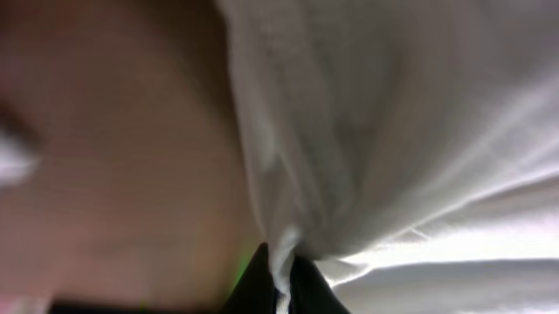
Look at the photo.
The spot at (279, 41) is at a depth of 6.4 cm.
From the lens, the spot at (466, 146) is about 8.0 cm away.
As the crow flies, the spot at (247, 85) to the spot at (466, 146) is 6.4 cm.
